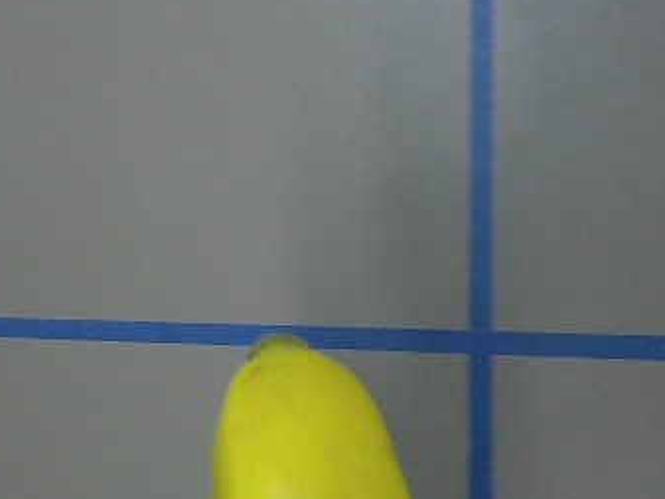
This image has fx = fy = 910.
The camera sees the spot at pixel [113, 421] at a depth of 0.429 m.
The distance between the camera and the spot at pixel [295, 54] comes out to 0.446 m.
From the viewpoint of this photo, the spot at pixel [42, 273] is 0.452 m away.
